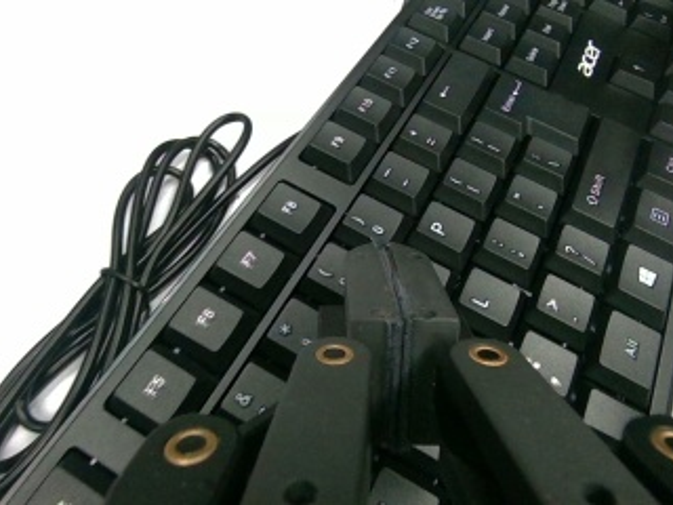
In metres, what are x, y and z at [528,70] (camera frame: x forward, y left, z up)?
(0.168, -0.072, 0.068)

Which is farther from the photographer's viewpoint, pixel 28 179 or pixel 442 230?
pixel 28 179

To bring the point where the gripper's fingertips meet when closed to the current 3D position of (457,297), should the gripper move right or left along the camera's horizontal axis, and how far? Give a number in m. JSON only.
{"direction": "right", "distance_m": 0.021}

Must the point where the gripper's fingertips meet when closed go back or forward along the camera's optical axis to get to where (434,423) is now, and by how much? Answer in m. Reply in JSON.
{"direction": "back", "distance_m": 0.034}

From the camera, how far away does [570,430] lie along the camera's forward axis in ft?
0.17

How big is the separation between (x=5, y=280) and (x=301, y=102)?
11.9cm

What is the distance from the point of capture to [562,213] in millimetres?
141

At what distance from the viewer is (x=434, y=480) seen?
0.09 m

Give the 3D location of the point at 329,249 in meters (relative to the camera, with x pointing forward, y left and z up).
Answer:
(0.125, 0.002, 0.001)

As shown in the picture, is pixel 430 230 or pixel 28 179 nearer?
pixel 430 230

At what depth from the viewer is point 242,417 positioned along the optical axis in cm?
10.3

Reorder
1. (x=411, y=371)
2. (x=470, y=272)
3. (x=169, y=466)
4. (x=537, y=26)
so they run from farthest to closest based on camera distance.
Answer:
(x=537, y=26), (x=470, y=272), (x=411, y=371), (x=169, y=466)

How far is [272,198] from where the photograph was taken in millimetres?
131

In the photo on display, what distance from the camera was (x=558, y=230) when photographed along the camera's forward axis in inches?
5.43

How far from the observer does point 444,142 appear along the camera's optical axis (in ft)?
0.48

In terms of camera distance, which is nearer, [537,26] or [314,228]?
[314,228]

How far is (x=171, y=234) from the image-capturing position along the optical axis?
0.13m

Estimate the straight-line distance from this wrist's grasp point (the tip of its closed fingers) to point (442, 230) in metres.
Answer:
0.03

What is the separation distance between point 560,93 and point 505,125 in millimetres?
33

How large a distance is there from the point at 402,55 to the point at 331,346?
0.13m

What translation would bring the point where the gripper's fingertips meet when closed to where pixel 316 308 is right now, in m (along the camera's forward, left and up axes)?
(0.005, 0.016, -0.007)

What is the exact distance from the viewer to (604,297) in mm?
129

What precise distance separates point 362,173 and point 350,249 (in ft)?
0.09

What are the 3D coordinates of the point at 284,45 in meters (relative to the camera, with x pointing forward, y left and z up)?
(0.198, 0.022, 0.090)

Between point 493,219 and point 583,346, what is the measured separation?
0.04 metres

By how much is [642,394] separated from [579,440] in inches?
3.25

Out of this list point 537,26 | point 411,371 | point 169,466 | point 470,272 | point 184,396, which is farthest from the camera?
point 537,26
